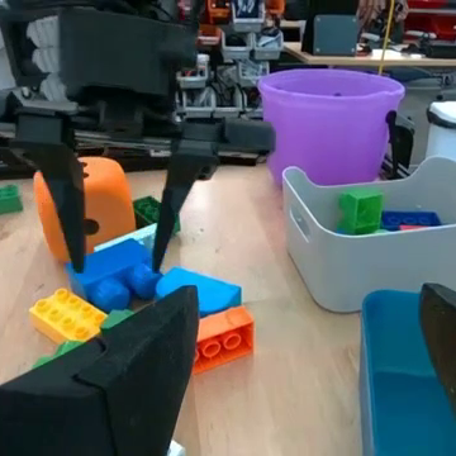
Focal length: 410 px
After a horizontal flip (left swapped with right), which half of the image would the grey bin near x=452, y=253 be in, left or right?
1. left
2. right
1
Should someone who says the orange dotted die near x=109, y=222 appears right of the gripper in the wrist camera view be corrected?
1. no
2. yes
2
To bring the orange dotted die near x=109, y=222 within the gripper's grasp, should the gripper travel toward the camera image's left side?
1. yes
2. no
1
